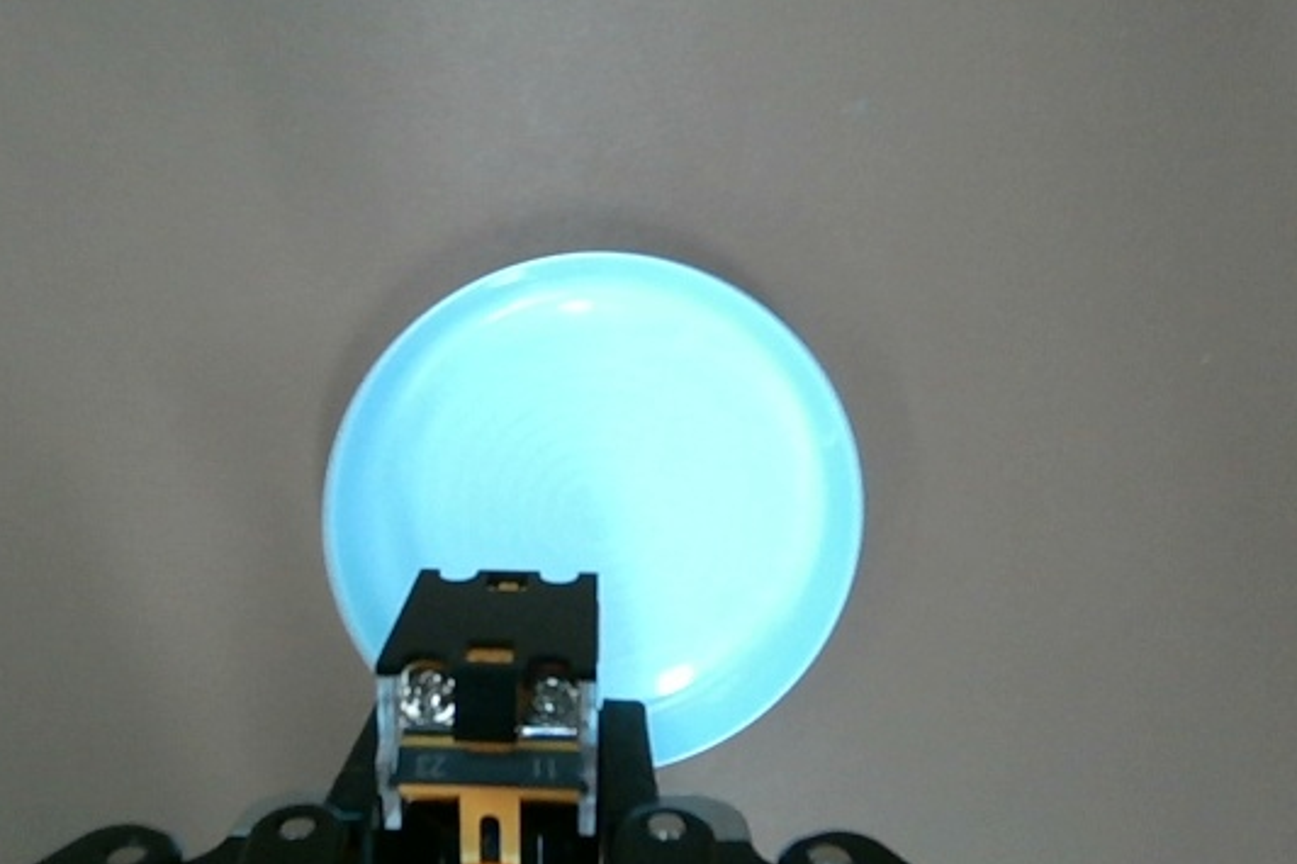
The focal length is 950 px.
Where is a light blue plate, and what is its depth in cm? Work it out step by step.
Pixel: (609, 414)
Edge pixels: (351, 402), (852, 577)
Apparent size = sqrt((852 - 351)^2 + (577 - 402)^2) = 531 px
True size ≈ 18.8 cm
Distance from the camera = focal length * true size / apparent size = 950 * 18.8 / 531 = 33.6 cm
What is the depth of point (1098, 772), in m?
0.38
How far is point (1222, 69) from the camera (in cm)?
34.2
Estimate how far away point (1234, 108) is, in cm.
34.4
